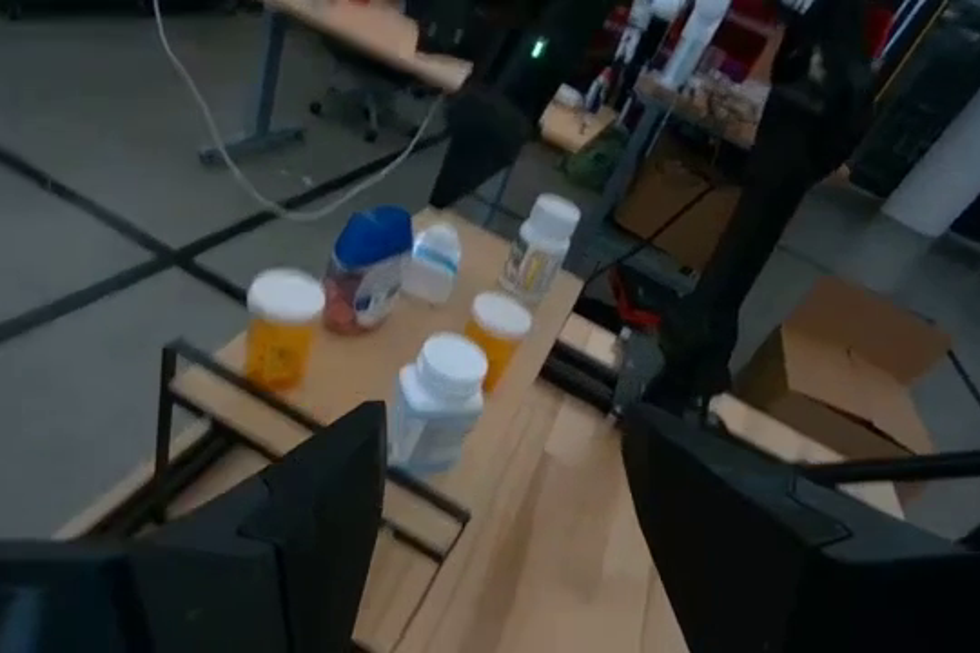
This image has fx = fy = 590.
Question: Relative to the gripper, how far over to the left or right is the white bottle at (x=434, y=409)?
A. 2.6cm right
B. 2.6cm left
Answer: B. 2.6cm left

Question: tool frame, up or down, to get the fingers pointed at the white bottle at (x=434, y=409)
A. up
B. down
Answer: B. down

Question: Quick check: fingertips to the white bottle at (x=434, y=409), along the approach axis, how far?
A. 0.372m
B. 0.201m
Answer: B. 0.201m

